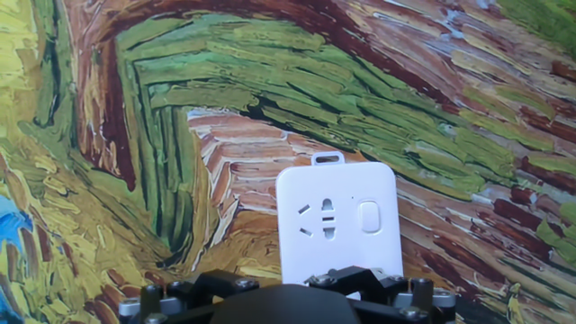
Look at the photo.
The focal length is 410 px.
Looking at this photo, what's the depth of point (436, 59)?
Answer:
~10.8 in
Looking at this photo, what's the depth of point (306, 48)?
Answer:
~10.6 in
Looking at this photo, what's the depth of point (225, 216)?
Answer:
~10.4 in
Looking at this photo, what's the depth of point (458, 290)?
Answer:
~10.7 in
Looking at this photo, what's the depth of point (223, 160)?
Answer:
~10.4 in
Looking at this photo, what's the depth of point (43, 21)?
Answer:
~10.2 in
